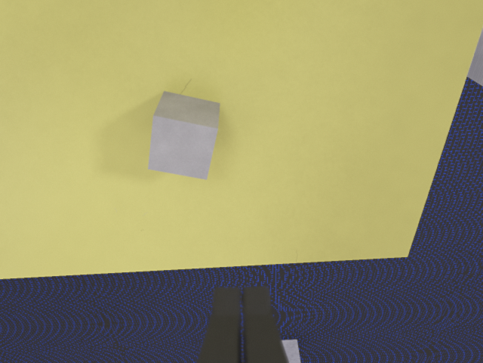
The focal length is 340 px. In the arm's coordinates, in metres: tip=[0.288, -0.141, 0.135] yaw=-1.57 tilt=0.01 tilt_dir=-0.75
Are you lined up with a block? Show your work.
Block: at (183, 135)
Going straight down, the gripper lands at: (236, 101)
Gap right in the image ≈ -0.032 m
Gap up in the image ≈ -0.005 m
Image right, in the arm's axes = (cos(yaw), sin(yaw)) = (cos(-1.57), sin(-1.57)) = (0.001, -1.000)
Image up, in the arm's axes = (-sin(yaw), cos(yaw)) = (1.000, 0.001)
Move = gap right * image right + gap up * image up = -0.032 * (0.001, -1.000) + (-0.005) * (1.000, 0.001) = (-0.005, 0.032) m
Target = tip + move = (0.288, -0.141) + (-0.005, 0.032) = (0.283, -0.109) m
Length of the move = sqrt((-0.005)^2 + 0.032^2) = 0.032 m
Lined up (within 0.02 m)? 0.032 >= 0.02, so no
